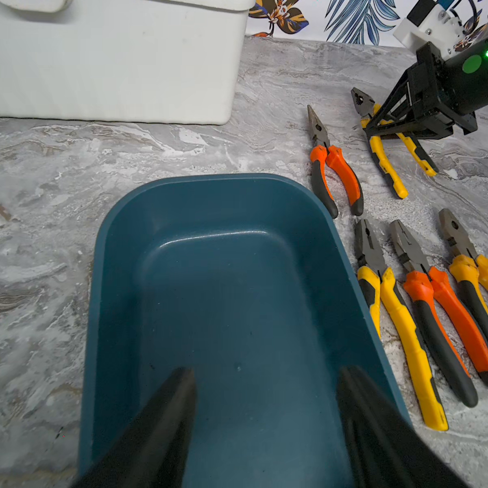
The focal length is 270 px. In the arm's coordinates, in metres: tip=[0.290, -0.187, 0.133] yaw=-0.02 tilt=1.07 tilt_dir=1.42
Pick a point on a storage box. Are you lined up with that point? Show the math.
Storage box: pixel (103, 59)
Spot straight below the gripper: (229, 404)
Offset right in the image ≈ -0.135 m
Offset up in the image ≈ 0.235 m
Image right, in the arm's axes = (cos(yaw), sin(yaw)) = (cos(-0.02), sin(-0.02)) = (1.000, -0.020)
Image up, in the arm's axes = (-sin(yaw), cos(yaw)) = (0.020, 1.000)
Move = offset right * image right + offset up * image up = -0.135 * (1.000, -0.020) + 0.235 * (0.020, 1.000) = (-0.130, 0.238) m
New position = tip + move = (0.290, -0.187) + (-0.130, 0.238) = (0.160, 0.051) m
Distance to move = sqrt((-0.130)^2 + 0.238^2) = 0.271 m
Lined up (within 0.02 m)? 0.271 >= 0.02, so no
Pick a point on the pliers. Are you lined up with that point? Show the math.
Pliers: pixel (325, 155)
Spot straight below the gripper: (229, 404)
Offset right in the image ≈ 0.095 m
Offset up in the image ≈ 0.239 m
Image right, in the arm's axes = (cos(yaw), sin(yaw)) = (cos(-0.02), sin(-0.02)) = (1.000, -0.020)
Image up, in the arm's axes = (-sin(yaw), cos(yaw)) = (0.020, 1.000)
Move = offset right * image right + offset up * image up = 0.095 * (1.000, -0.020) + 0.239 * (0.020, 1.000) = (0.100, 0.237) m
New position = tip + move = (0.290, -0.187) + (0.100, 0.237) = (0.390, 0.050) m
Distance to move = sqrt(0.100^2 + 0.237^2) = 0.257 m
Lined up (within 0.02 m)? 0.257 >= 0.02, so no
